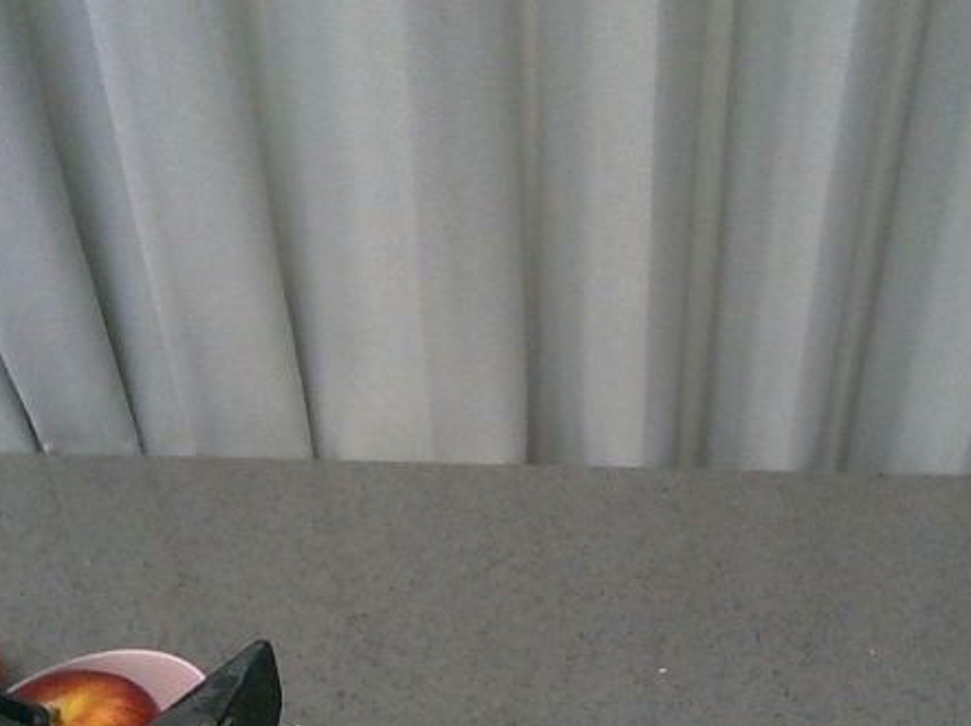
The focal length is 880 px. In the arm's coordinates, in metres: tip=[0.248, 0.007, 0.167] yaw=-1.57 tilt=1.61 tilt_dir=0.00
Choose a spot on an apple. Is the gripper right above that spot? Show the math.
Apple: pixel (95, 709)
Spot straight below the gripper: below the image
Offset right in the image ~ -0.234 m
Offset up in the image ~ 0.239 m
Image right, in the arm's axes = (cos(yaw), sin(yaw)) = (cos(-1.57), sin(-1.57)) = (0.001, -1.000)
Image up, in the arm's axes = (-sin(yaw), cos(yaw)) = (1.000, 0.001)
Move = offset right * image right + offset up * image up = -0.234 * (0.001, -1.000) + 0.239 * (1.000, 0.001) = (0.239, 0.234) m
Goal = tip + move = (0.248, 0.007) + (0.239, 0.234) = (0.487, 0.241) m
Length of the move = sqrt(0.239**2 + 0.234**2) = 0.334 m
Lined up (within 0.02 m)? 0.334 >= 0.02, so no
